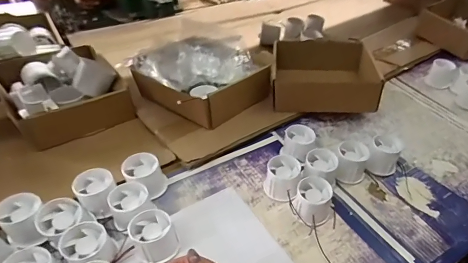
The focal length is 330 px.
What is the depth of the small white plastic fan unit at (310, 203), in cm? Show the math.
Endpoints: (311, 175), (311, 226)
True size ≈ 7.4 cm
Size in the image = 226 - 175 = 51 px
Distance = focal length · true size / size in the image = 330 · 7.4 / 51 = 47.9 cm
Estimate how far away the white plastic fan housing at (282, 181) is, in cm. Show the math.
Endpoints: (284, 153), (284, 202)
True size ≈ 7.6 cm
Size in the image = 202 - 153 = 49 px
Distance = focal length · true size / size in the image = 330 · 7.6 / 49 = 51.2 cm
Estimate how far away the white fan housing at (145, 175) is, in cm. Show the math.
Endpoints: (125, 159), (166, 189)
True size ≈ 7.7 cm
Size in the image = √((166 - 125)² + (189 - 159)²) = 51 px
Distance = focal length · true size / size in the image = 330 · 7.7 / 51 = 49.8 cm
